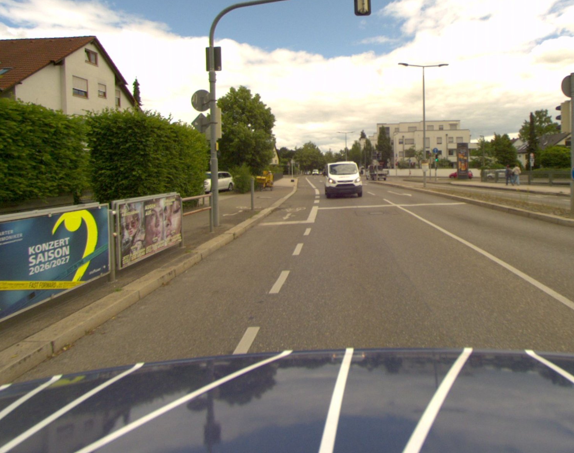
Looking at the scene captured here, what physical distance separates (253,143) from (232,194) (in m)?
5.52

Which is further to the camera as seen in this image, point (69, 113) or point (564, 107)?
point (69, 113)

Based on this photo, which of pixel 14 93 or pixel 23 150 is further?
pixel 14 93

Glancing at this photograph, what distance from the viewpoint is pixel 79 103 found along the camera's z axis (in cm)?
2697

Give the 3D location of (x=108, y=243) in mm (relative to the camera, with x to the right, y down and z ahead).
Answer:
(-2291, 175, 5285)

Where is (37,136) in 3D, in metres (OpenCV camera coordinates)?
(-4.28, -1.65, 6.93)

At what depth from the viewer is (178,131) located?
1147 centimetres

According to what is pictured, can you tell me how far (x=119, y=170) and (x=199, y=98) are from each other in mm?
2734

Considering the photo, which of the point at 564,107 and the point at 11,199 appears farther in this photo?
the point at 564,107

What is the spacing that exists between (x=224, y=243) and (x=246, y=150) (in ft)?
63.4

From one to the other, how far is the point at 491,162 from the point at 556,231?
59734mm

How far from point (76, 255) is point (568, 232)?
950cm

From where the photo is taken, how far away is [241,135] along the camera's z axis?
2601 cm

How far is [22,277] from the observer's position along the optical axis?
13.3ft

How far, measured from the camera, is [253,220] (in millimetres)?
11901

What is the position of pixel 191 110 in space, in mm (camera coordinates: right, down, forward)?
(-2467, -3143, 9631)

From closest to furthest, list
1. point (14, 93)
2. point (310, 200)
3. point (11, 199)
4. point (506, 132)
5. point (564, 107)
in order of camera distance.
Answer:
1. point (11, 199)
2. point (564, 107)
3. point (310, 200)
4. point (14, 93)
5. point (506, 132)

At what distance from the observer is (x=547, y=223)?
815 cm

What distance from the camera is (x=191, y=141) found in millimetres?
12481

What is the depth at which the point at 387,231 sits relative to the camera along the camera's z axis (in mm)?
9050

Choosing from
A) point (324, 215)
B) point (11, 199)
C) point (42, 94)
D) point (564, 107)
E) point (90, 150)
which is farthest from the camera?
point (42, 94)

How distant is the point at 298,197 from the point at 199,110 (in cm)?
1277

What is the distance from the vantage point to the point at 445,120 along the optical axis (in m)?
70.7
